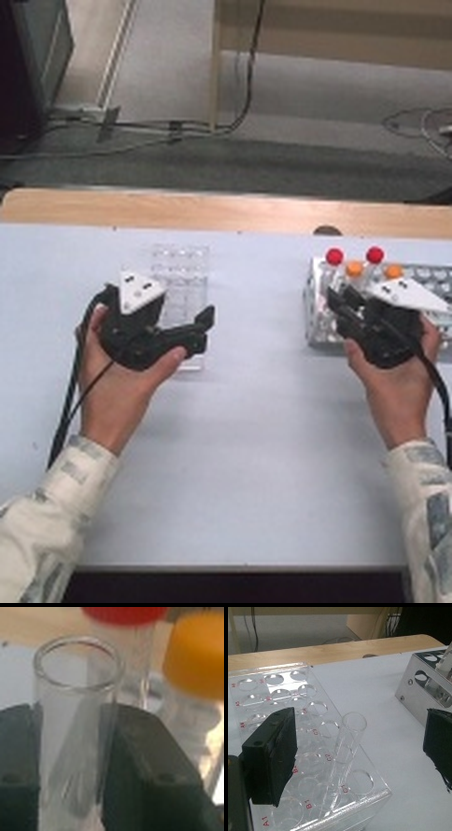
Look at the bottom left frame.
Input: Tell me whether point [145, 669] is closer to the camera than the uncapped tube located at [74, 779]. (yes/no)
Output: no
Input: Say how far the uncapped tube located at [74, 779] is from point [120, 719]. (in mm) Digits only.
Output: 17
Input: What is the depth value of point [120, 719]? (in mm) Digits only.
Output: 100
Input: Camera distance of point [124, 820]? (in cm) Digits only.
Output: 8.8
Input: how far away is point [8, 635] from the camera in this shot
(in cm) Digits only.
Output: 38.4
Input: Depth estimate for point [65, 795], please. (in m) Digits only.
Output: 0.092
